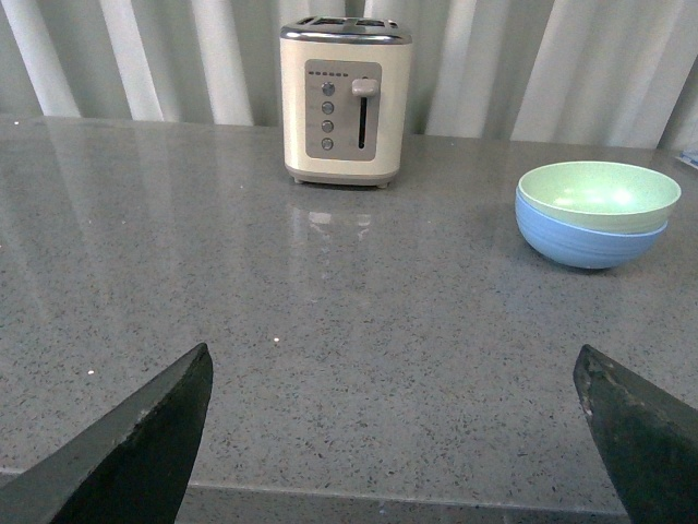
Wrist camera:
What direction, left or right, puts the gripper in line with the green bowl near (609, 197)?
Right
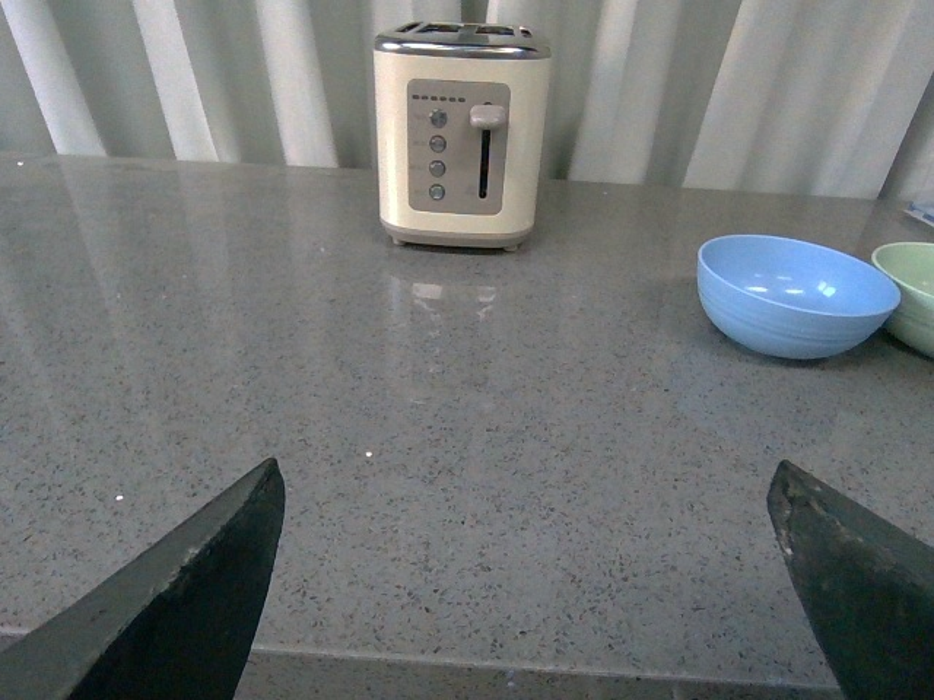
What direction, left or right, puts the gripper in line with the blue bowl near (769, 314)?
Right
